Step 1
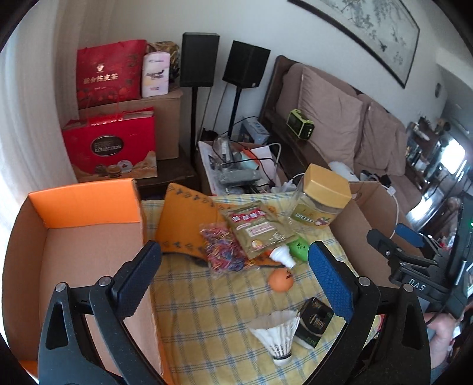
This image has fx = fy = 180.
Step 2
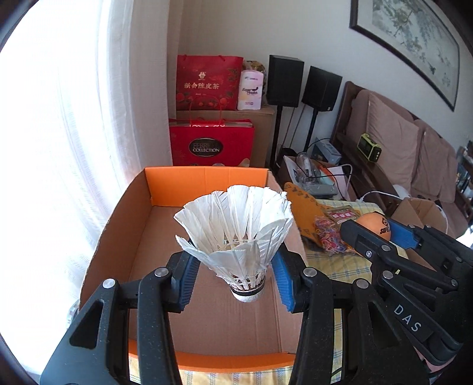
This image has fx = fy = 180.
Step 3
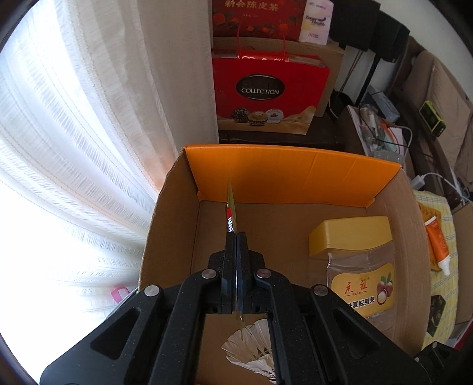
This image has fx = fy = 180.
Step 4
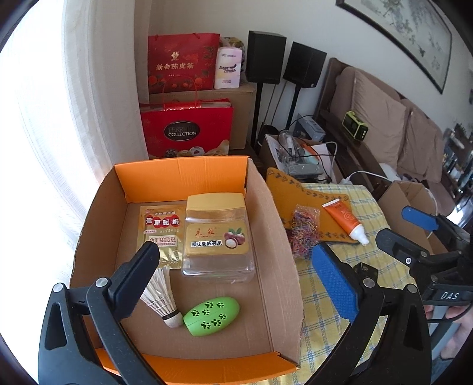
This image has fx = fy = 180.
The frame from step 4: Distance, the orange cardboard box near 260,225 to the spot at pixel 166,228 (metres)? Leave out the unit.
0.156

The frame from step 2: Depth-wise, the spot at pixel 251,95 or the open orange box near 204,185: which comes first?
open orange box near 204,185

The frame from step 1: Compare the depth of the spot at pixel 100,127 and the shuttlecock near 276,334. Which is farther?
spot at pixel 100,127

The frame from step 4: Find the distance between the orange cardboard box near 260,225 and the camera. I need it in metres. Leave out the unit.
0.269

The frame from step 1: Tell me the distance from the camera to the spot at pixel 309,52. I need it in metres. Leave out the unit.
0.826

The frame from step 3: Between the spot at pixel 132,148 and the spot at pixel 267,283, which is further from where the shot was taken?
spot at pixel 132,148

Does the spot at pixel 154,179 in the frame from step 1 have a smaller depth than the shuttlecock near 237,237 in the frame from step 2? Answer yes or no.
No.

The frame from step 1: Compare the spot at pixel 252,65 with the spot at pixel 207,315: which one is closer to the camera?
spot at pixel 207,315

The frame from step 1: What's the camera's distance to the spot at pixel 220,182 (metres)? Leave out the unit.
0.611

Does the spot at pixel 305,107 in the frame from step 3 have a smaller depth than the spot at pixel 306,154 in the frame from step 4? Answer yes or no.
Yes.

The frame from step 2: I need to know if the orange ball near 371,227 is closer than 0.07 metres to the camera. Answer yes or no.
No.

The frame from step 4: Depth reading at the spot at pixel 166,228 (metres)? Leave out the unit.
0.289

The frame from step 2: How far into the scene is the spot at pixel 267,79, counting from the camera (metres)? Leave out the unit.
0.731

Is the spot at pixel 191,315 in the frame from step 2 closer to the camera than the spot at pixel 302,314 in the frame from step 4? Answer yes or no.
No.

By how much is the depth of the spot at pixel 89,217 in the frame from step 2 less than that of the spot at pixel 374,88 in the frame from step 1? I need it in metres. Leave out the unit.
0.761

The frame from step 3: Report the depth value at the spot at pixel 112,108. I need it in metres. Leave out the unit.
0.088

